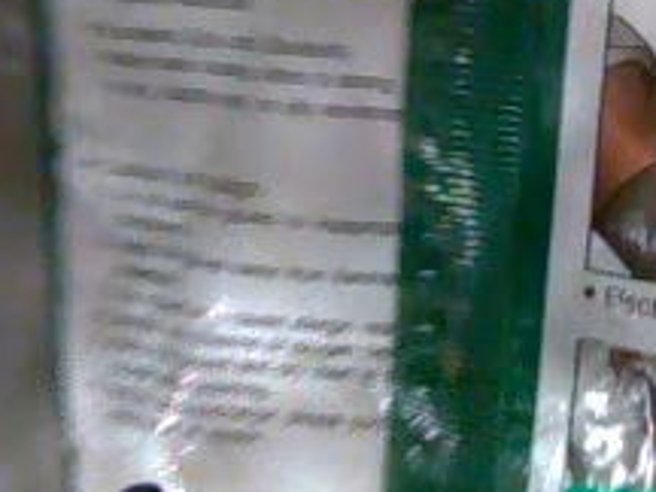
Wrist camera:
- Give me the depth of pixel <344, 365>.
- 0.134 m
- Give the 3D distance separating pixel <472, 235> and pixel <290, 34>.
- 0.034 m
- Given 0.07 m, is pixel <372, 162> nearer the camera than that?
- No
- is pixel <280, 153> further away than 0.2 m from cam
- No
